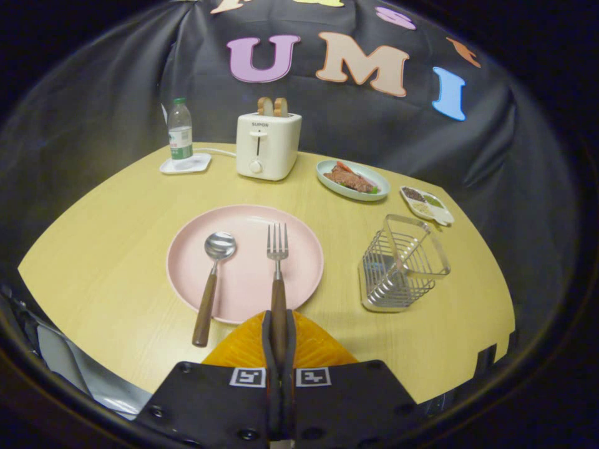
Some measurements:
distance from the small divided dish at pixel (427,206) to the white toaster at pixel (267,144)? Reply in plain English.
The small divided dish at pixel (427,206) and the white toaster at pixel (267,144) are 45.4 centimeters apart.
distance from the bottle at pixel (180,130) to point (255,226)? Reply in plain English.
The bottle at pixel (180,130) and point (255,226) are 33.7 centimeters apart.
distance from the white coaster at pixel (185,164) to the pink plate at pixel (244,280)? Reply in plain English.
The white coaster at pixel (185,164) and the pink plate at pixel (244,280) are 38.9 centimeters apart.
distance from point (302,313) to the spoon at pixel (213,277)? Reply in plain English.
Point (302,313) and the spoon at pixel (213,277) are 11.0 centimeters apart.
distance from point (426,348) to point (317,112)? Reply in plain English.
Point (426,348) and point (317,112) are 79.8 centimeters apart.
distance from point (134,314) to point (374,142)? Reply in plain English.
Point (134,314) and point (374,142) are 85.8 centimeters apart.
